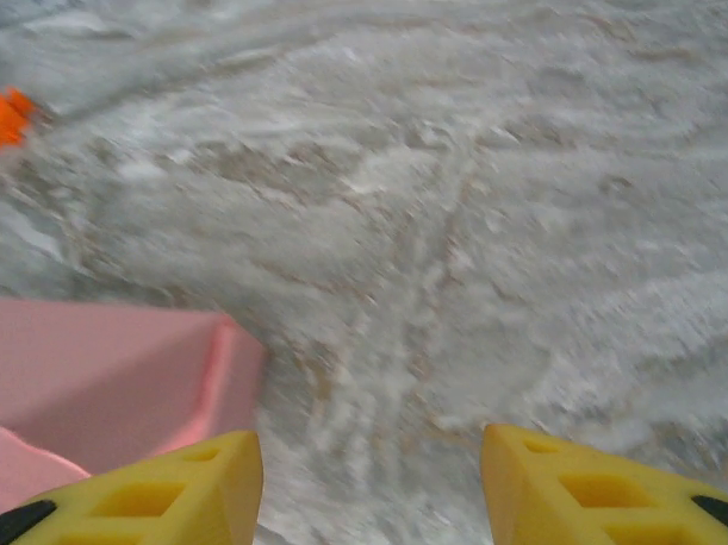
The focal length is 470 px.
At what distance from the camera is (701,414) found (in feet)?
0.617

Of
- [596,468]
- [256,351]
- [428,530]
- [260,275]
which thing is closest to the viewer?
[596,468]

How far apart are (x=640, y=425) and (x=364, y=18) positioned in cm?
30.3

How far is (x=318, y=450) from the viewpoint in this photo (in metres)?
0.218

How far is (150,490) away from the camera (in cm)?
7.2

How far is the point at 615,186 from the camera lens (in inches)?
9.30

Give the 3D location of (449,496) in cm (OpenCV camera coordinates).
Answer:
(3.7, 9.6, 19.7)

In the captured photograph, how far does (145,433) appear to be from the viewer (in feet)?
0.553

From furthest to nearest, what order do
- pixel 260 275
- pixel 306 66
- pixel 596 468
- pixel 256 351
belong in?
pixel 306 66
pixel 260 275
pixel 256 351
pixel 596 468

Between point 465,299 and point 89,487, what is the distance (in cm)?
18.7

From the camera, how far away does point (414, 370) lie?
0.730ft

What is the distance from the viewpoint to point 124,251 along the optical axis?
294 millimetres

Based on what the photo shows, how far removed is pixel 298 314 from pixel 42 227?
8.16 inches

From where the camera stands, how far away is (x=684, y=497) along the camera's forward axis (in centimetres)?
6.2

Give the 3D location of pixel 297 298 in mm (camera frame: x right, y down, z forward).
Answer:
(-36, 14, 252)

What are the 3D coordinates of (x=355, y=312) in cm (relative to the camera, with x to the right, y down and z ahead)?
(-0.4, 2.1, 24.1)

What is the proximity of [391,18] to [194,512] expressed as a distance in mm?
337

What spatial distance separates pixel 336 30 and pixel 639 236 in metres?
0.243

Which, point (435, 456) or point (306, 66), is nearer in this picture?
point (435, 456)

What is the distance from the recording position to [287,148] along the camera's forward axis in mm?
297

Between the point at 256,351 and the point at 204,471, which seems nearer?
the point at 204,471

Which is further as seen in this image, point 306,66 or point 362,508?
point 306,66

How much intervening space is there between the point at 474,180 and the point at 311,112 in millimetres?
119
